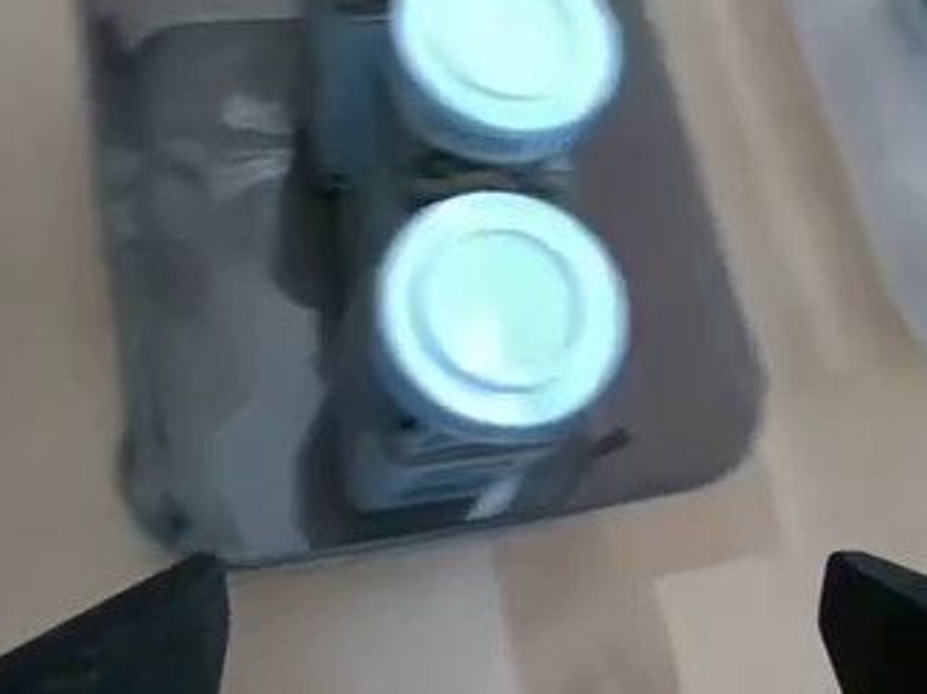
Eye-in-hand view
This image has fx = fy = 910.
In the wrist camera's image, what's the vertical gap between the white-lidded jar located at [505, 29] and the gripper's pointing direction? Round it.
0.07 m up.

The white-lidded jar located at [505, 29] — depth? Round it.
~0.18 m.

